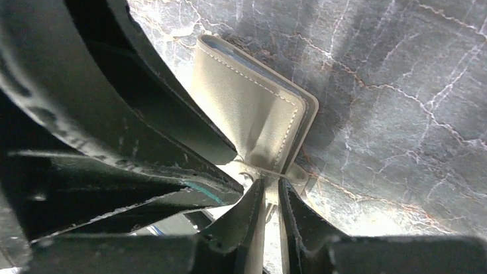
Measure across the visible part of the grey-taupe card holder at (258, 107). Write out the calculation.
True span ≈ 7.0 cm
Edges: (193, 74), (300, 143)
Span in the image = √((300 - 193)² + (143 - 74)²) = 127 px
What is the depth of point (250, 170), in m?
0.15
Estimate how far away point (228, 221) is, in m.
0.09
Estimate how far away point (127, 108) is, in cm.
7.1
